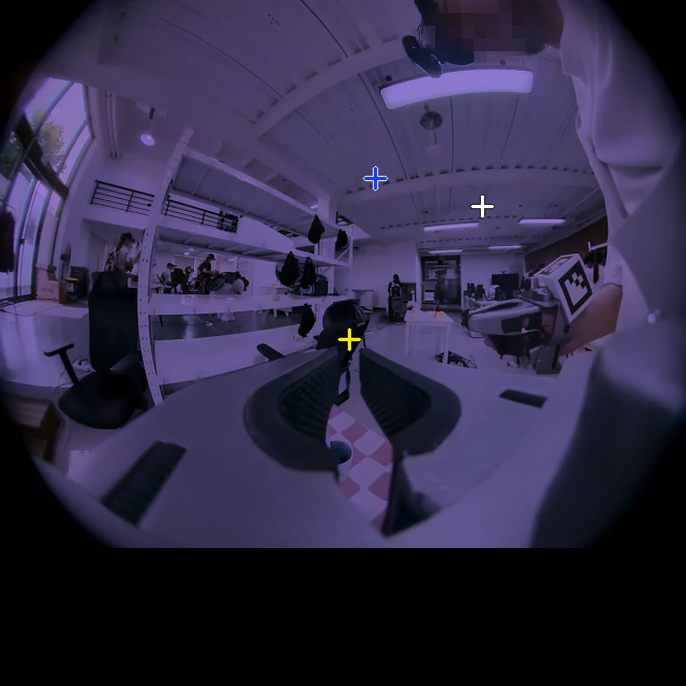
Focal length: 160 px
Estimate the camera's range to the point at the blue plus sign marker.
2.34 m

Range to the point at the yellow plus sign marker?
0.99 m

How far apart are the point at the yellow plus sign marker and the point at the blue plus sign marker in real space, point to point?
2.39 m

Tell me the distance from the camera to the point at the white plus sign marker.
2.66 m

